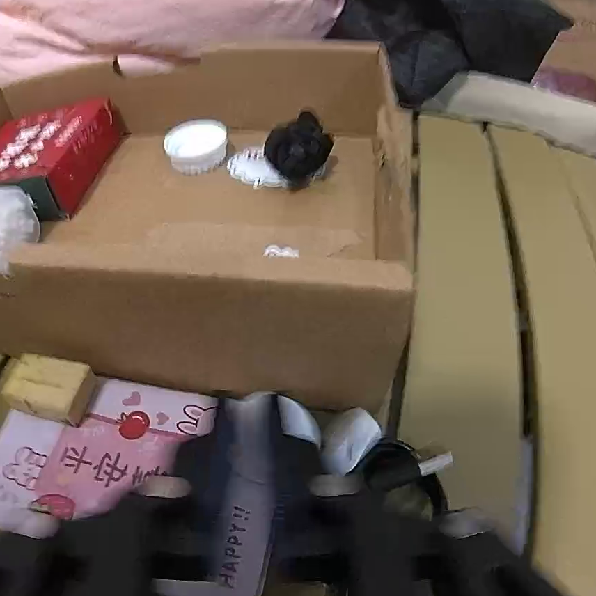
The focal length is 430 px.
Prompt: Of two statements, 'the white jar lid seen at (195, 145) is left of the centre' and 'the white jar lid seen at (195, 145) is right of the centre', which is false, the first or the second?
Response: the second

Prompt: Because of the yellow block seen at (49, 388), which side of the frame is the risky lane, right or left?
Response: left

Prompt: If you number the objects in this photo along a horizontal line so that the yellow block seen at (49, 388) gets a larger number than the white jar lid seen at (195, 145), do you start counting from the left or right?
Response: right

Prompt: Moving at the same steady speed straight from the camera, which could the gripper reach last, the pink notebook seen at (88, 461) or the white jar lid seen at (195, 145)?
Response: the white jar lid

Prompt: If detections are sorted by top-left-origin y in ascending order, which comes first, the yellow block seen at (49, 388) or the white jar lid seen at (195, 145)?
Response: the white jar lid

